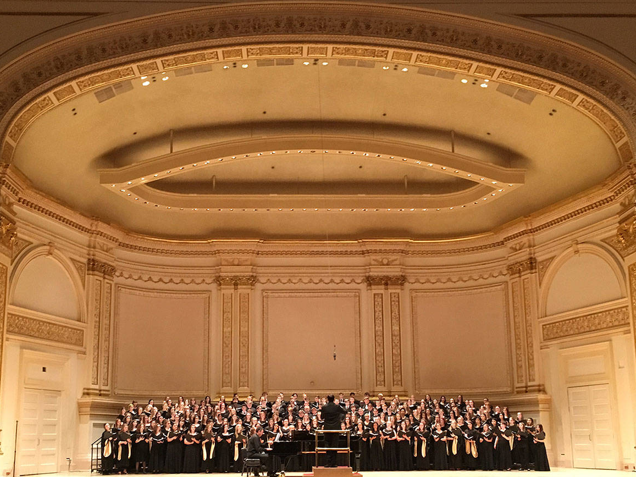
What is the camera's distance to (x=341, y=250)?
18.7 meters

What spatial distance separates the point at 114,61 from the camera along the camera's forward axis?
11475 mm

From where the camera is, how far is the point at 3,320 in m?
11.6

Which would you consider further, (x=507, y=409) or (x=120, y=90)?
(x=507, y=409)

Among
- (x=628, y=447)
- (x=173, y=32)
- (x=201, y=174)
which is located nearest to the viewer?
(x=173, y=32)

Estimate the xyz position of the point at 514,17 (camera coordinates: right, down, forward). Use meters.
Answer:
(2.92, -3.28, 11.53)

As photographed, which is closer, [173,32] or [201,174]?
[173,32]

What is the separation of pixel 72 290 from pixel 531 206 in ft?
32.6

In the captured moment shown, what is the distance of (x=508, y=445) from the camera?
1489 centimetres

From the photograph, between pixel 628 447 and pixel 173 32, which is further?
pixel 628 447

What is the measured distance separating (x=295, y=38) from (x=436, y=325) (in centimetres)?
897

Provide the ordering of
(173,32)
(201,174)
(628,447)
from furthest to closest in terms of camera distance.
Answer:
(201,174), (628,447), (173,32)

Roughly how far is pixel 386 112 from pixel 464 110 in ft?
4.78

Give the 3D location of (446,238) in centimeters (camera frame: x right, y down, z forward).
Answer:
(308, -1, 1866)

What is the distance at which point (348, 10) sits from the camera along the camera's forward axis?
11.6 metres

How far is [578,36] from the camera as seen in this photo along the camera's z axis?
11553 millimetres

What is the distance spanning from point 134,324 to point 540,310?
8873 mm

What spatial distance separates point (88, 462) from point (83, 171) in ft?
18.9

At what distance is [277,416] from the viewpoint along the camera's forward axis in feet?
47.4

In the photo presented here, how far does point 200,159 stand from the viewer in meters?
14.4

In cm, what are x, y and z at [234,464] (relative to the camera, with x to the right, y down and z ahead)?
(-156, 425, 1465)

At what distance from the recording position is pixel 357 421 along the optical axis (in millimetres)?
14786

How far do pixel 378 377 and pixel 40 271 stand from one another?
7.80m
